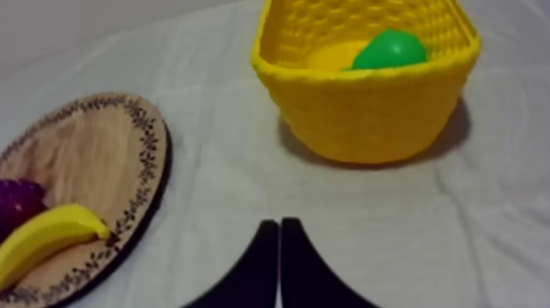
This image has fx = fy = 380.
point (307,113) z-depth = 29 cm
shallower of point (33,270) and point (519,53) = Point (33,270)
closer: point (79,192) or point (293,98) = Point (293,98)
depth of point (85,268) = 29 cm
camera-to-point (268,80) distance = 28 cm
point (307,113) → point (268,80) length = 4 cm
